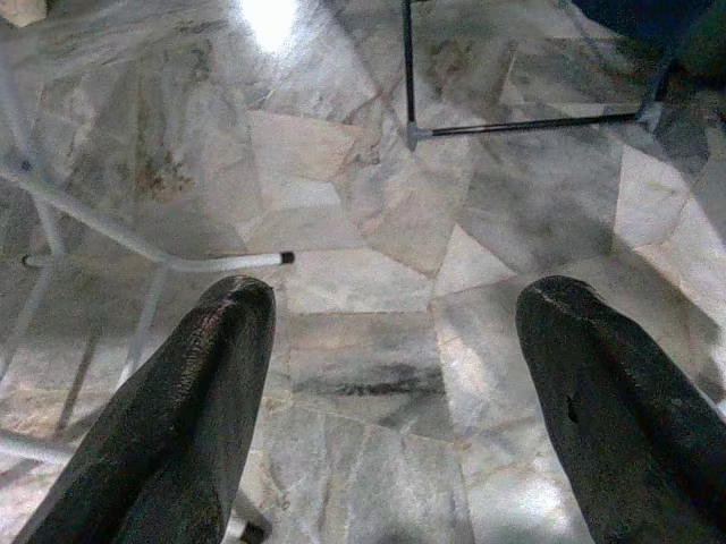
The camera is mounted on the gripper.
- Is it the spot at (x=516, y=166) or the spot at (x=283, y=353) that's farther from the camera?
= spot at (x=516, y=166)
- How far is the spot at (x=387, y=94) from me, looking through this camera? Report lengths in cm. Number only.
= 112.4
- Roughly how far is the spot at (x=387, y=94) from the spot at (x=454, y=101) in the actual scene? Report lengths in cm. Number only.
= 16.5
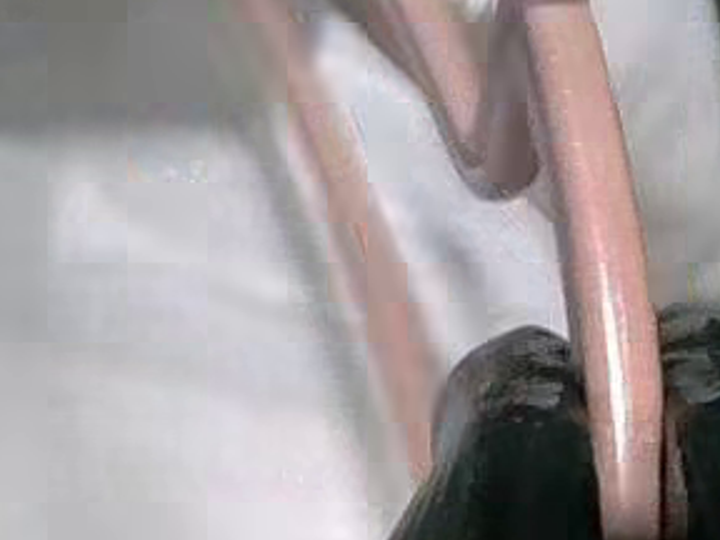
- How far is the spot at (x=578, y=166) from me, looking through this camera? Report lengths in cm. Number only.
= 7.3
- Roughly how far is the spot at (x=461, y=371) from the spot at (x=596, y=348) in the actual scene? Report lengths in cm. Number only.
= 1.1
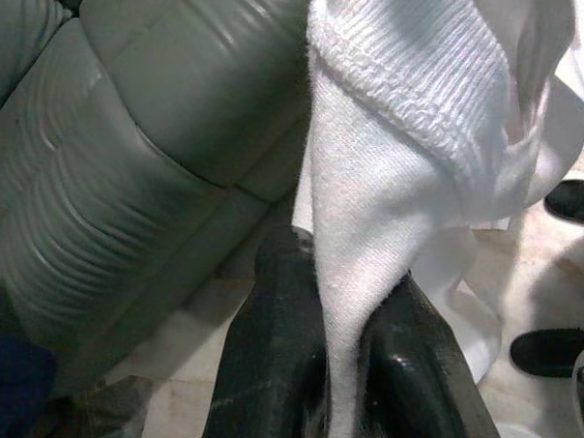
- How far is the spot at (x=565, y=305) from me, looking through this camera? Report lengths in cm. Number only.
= 58.3
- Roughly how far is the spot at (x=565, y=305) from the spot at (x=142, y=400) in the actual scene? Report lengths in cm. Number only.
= 86.4
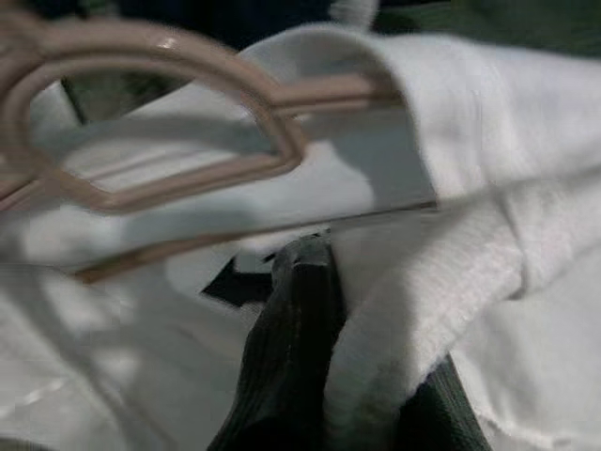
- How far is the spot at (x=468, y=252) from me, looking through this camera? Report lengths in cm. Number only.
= 5.9
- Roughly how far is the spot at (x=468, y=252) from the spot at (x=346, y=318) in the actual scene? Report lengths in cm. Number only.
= 2.2
